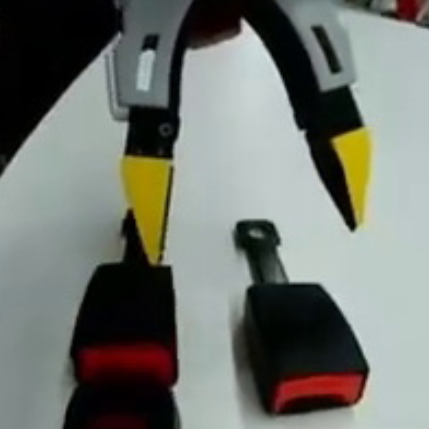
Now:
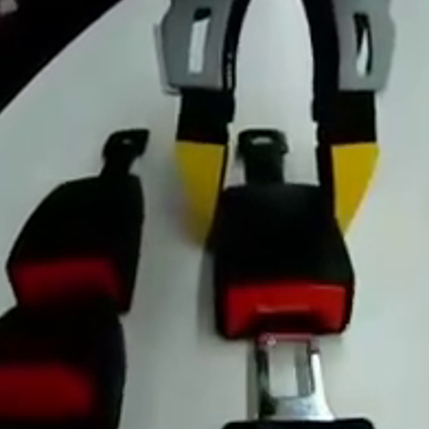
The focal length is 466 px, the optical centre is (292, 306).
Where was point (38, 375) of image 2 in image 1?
out of view
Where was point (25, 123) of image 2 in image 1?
[36, 181]
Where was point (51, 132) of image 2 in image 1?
[65, 195]
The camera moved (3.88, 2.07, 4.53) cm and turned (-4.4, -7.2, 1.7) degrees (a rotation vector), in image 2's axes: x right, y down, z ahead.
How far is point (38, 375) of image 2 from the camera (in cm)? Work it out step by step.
In image 1: out of view, so can't triangulate
Estimated depth ~ 13.2 cm
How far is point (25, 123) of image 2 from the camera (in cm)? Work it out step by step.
In image 1: (36, 181)
Lens distortion: too large to triangulate
Estimated depth ~ 30.3 cm
